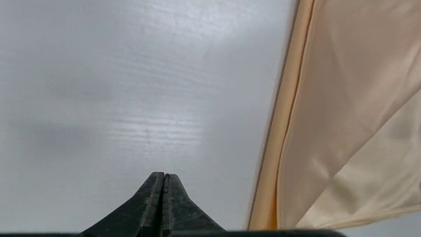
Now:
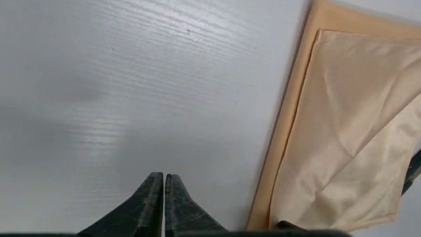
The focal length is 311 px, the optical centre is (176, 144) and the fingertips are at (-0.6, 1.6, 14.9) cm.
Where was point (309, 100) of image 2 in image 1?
[314, 67]
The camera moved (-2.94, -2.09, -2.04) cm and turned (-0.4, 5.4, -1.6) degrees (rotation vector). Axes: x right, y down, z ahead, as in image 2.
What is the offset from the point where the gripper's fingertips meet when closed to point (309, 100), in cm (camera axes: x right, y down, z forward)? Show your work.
Same point in image 1: (314, 67)
Lens distortion: small
Corrected for the turn = (314, 67) rotated by (0.4, -5.4, 1.6) degrees = (282, 71)
Parallax in y = 71 - 100 = -29 px
Pixels from centre = 71 - 144 = -73 px
Depth = (focal length * move down - pixels from centre * move ahead) / parallax = (311 * (-2.09) - (-73) * (-2.04)) / (-29) = (-649.99 - 148.92) / (-29) = -798.91 / (-29) = 27.5 cm
Right of the camera ≈ 12.0 cm
Down from the camera ≈ -4.0 cm
From the fingertips = (right, down, depth) - fingertips = (12.0, -4.0, 27.5) - (-0.6, 1.6, 14.9) = (12.6, -5.6, 12.6) cm
Between the fingers? no
